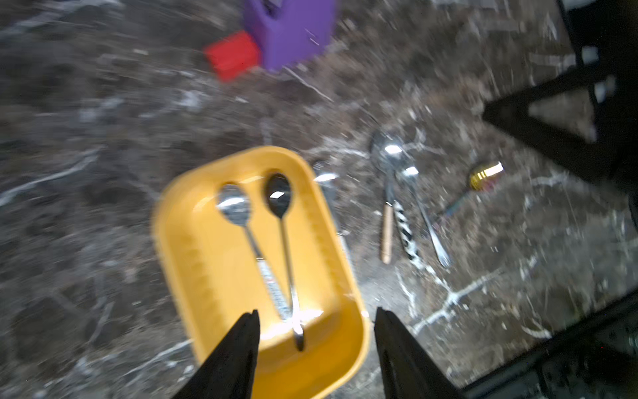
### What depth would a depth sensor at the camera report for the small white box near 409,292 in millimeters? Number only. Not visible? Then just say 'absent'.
absent

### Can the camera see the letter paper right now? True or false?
False

### Which one's further back, the spot at pixel 271,90 or the yellow storage box near 207,262? Not visible? Then just say 'absent'.
spot at pixel 271,90

### Depth of the spot at pixel 368,245 from the viewer in millimeters? Number only.
318

